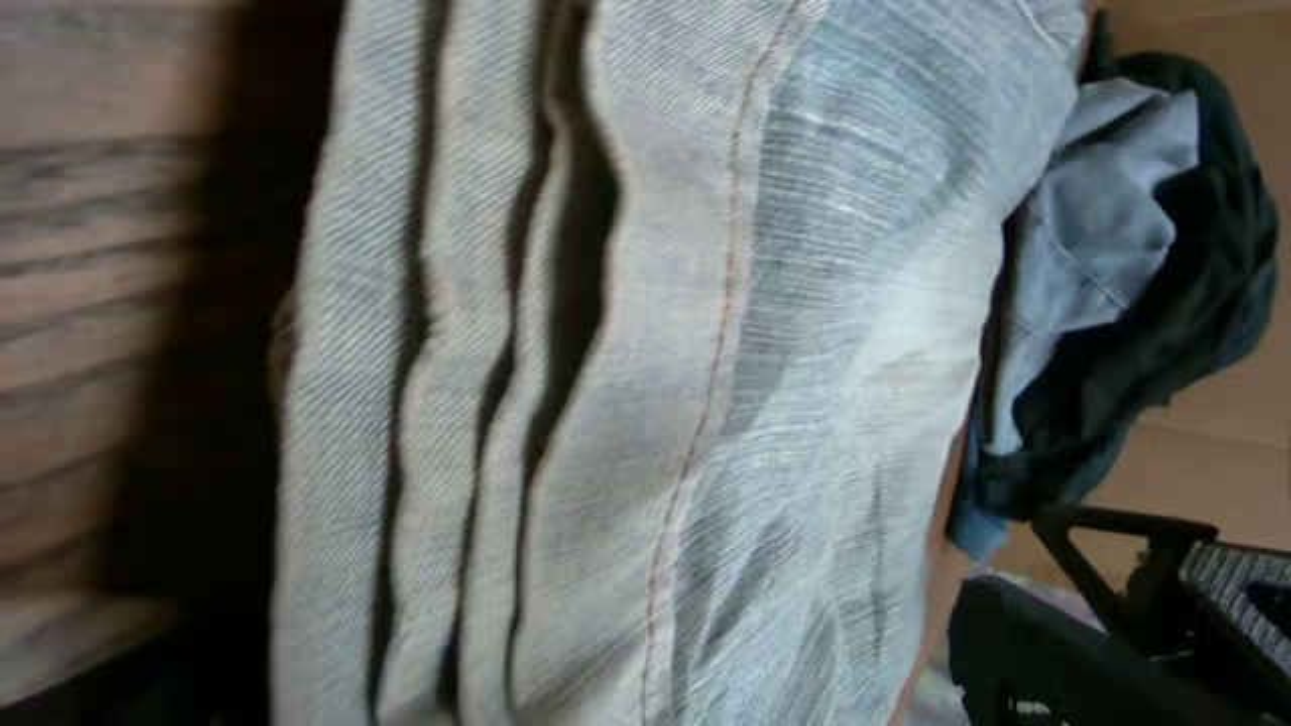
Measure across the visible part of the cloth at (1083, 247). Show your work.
Real size ≈ 28.2 cm
Edge pixels: (979, 447), (1164, 93)
Size in pixels = √((1164 - 979)² + (447 - 93)²) = 399 px
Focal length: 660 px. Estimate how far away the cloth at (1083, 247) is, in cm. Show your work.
Depth = focal length × real size / size in pixels = 660 × 28.2 / 399 = 46.6 cm
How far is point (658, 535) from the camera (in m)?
0.09
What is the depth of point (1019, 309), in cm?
46.8
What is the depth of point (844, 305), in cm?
12.9
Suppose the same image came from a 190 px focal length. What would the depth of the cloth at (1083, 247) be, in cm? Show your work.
Depth = focal length × real size / size in pixels = 190 × 28.2 / 399 = 13.4 cm
